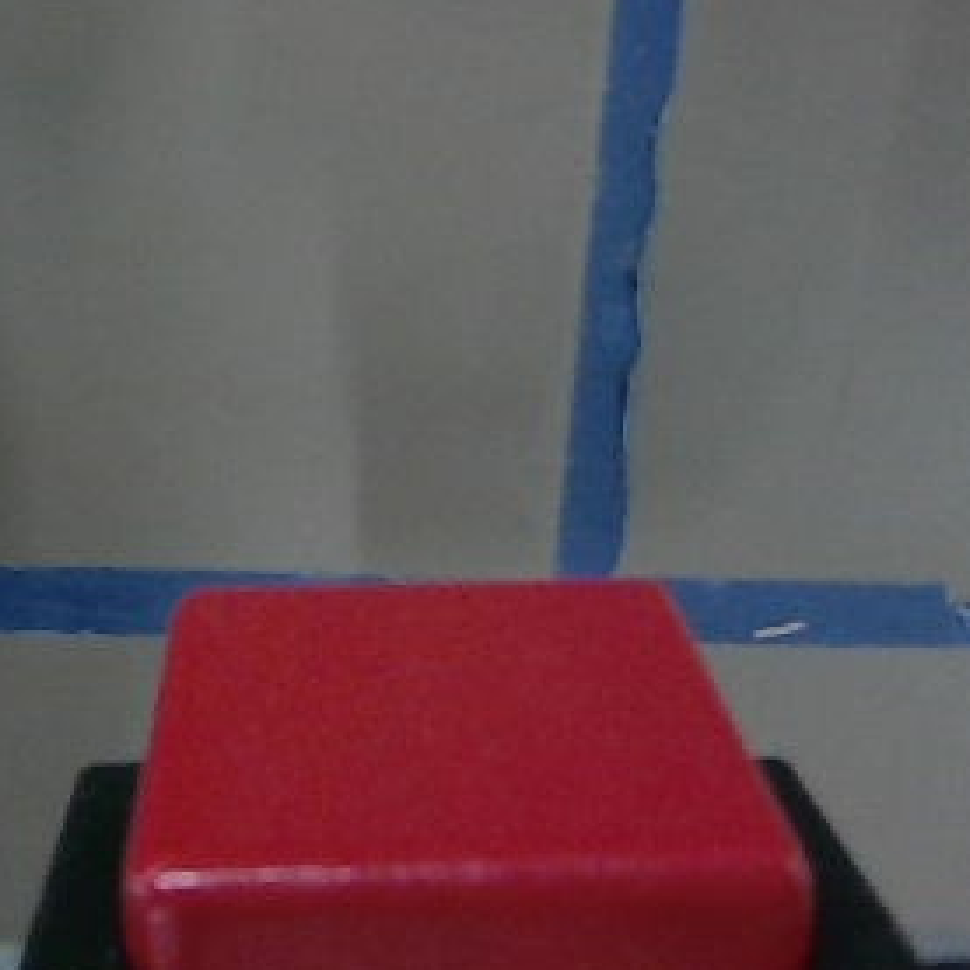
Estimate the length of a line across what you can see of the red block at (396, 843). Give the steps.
Actual size ≈ 5.1 cm
Opposite edges: (131, 843), (796, 843)
Size in the image = 796 - 131 = 665 px
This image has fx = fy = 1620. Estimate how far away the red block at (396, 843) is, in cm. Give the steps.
Depth = focal length × actual size / size in the image = 1620 × 5.1 / 665 = 12.4 cm
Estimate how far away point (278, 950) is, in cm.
12.1
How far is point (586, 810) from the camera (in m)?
0.13
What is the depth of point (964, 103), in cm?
22.9
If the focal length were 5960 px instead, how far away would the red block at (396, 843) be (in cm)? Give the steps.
Depth = focal length × actual size / size in the image = 5960 × 5.1 / 665 = 45.7 cm
